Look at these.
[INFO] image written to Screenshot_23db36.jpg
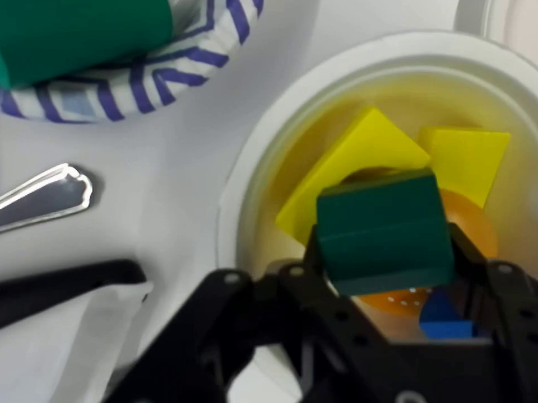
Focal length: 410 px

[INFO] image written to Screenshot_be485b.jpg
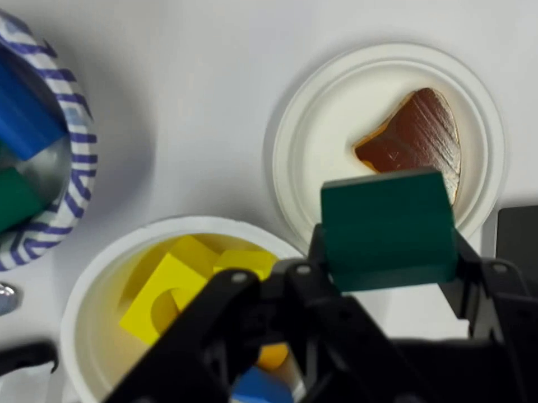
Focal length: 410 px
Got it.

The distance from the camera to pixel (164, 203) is 285mm.
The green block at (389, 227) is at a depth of 133mm.
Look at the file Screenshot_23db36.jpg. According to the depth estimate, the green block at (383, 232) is 136mm from the camera.
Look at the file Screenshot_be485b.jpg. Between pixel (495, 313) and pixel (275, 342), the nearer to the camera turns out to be pixel (495, 313).
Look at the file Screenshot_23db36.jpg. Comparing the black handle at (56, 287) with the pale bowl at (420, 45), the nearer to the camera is the pale bowl.
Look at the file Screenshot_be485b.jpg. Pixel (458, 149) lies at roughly 262mm from the camera.
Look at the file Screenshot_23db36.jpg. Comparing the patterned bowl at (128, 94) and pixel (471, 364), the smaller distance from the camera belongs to pixel (471, 364).
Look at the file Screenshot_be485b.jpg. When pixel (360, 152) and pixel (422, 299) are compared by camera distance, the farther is pixel (422, 299).
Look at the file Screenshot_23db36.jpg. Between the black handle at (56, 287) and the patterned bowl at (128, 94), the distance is 98mm.
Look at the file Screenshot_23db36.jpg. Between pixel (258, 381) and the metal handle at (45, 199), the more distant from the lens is pixel (258, 381).
